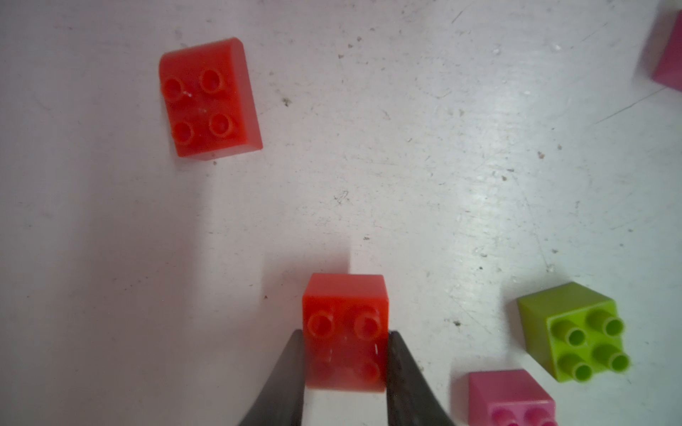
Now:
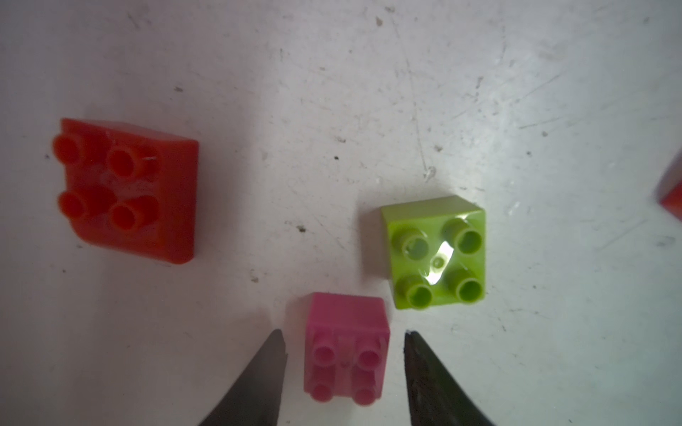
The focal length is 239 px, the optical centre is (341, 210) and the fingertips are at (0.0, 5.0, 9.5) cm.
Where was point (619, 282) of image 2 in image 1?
out of view
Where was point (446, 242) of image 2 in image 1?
[592, 327]
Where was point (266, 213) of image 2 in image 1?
[429, 315]
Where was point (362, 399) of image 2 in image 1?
out of view
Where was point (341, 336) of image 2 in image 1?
[514, 410]
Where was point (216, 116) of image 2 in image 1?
[393, 252]
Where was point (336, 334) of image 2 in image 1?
[515, 410]
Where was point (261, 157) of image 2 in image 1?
[425, 275]
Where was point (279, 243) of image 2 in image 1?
[439, 337]
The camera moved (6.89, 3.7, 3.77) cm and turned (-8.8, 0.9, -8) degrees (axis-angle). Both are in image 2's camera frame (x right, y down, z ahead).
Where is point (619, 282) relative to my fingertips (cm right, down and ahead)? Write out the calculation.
Same point in image 1: out of view, so can't triangulate
Estimated depth ≈ 10.0 cm
Right of the camera ≈ 11.7 cm
Down from the camera ≈ 2.8 cm
From the fingertips = (right, down, depth) − fingertips = (11.7, 2.8, 10.0) − (0.0, 5.0, 9.5) = (11.7, -2.2, 0.5) cm
Between the fingers? no
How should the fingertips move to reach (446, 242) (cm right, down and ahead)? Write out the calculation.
Same point in image 1: (592, 327)
Lens distortion: small
Without the rotation = (592, 327) rotated by (8.8, -0.9, 8) degrees = (553, 313)
Shift in x = 553 − 446 = 107 px
Pixels from centre = 553 − 341 = 212 px
Depth = (focal length × move right − pixels from centre × move ahead) / shift = (239 × 6.89 − 212 × 3.77) / 107 = (1646.71 − 799.24) / 107 = 847.47 / 107 = 7.9 cm
Right of the camera = (x − centre x) × depth / focal length = (446 − 341) × 7.9 / 239 = 3.5 cm
Down from the camera = (y − centre y) × depth / focal length = (242 − 210) × 7.9 / 239 = 1.1 cm
From the fingertips = (right, down, depth) − fingertips = (3.5, 1.1, 7.9) − (0.0, 5.0, 9.5) = (3.5, -3.9, -1.6) cm
Between the fingers? no
